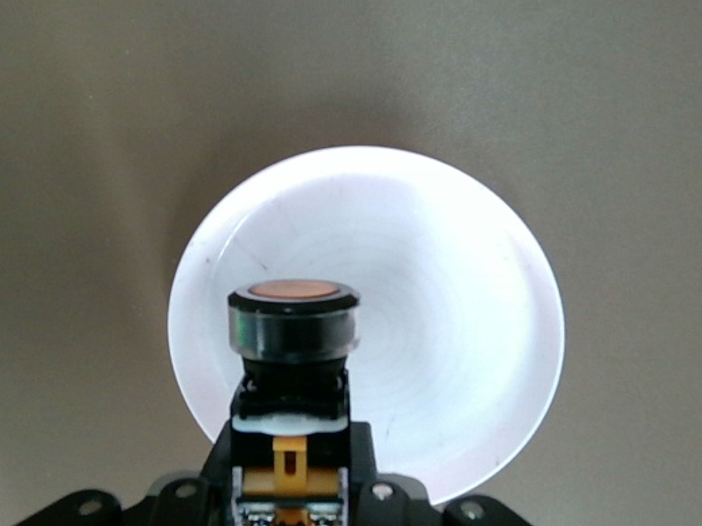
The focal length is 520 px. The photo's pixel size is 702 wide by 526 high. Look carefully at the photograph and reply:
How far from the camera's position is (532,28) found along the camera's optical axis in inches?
8.73

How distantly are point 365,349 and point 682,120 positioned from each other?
17.5cm

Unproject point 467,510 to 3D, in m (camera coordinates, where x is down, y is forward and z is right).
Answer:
(0.052, 0.109, 0.024)

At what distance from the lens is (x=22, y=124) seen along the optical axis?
0.246m

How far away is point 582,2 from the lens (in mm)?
218

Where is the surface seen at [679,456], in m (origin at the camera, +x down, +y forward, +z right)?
(0.099, 0.269, 0.167)

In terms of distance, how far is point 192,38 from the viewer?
0.231 meters

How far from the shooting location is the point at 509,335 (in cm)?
25.0

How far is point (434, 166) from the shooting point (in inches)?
8.70

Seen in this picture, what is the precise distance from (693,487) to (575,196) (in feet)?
0.553

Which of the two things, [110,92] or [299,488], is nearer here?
[299,488]

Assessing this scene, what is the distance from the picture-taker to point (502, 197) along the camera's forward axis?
24.1 centimetres

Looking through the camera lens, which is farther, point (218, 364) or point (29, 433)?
point (29, 433)

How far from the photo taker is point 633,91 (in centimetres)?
22.5

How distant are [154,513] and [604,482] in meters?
0.249

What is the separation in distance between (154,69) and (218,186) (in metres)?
0.060

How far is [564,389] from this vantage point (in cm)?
26.3

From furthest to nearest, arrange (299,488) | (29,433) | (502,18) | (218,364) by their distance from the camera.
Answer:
1. (29,433)
2. (218,364)
3. (502,18)
4. (299,488)

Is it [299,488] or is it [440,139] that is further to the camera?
[440,139]

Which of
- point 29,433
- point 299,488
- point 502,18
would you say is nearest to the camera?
point 299,488

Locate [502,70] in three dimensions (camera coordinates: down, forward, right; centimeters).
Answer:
(-8.3, 22.7, 6.5)

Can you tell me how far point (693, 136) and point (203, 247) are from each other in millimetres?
223

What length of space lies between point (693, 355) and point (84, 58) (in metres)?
0.321
